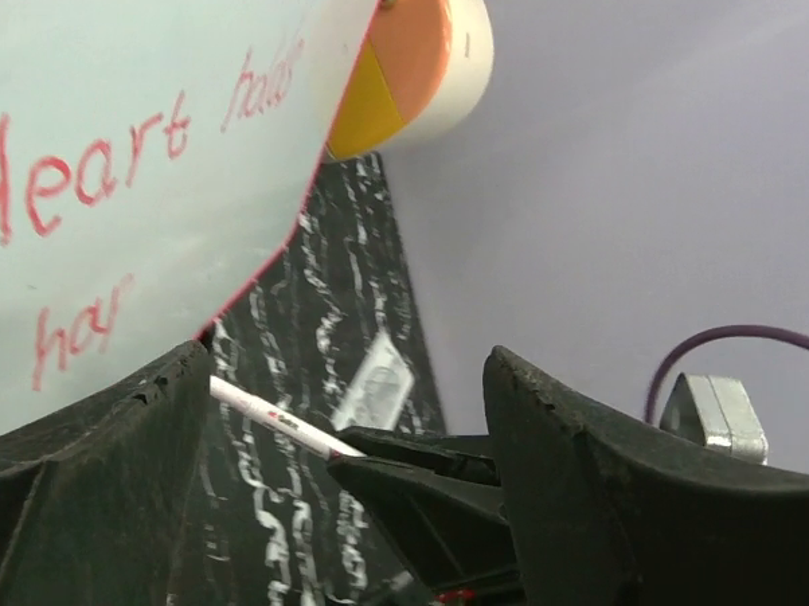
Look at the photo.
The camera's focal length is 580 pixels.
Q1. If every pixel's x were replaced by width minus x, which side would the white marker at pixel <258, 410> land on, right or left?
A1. Right

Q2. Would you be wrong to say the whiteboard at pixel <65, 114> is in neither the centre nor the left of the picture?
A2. Yes

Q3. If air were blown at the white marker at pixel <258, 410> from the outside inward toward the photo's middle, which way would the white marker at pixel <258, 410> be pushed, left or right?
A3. Right

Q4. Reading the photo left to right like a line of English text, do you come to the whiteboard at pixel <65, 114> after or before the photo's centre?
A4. Before

